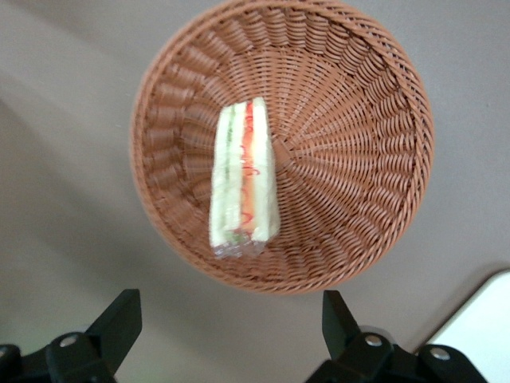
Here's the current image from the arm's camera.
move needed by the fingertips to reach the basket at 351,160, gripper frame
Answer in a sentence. The three-part move needed to put the fingertips on the basket at 351,160 is 11.3 centimetres to the right, 6.1 centimetres up and 17.6 centimetres forward.
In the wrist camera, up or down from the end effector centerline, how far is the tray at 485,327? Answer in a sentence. From the hand camera's perspective, the tray at 485,327 is offset from the gripper centerline by 14.0 centimetres down.
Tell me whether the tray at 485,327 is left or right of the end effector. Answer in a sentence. To reach the tray at 485,327, the hand has to go right.
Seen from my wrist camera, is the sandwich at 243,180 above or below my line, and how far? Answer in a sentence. Relative to where the jaws point in the wrist view, the sandwich at 243,180 is 4.7 centimetres up.
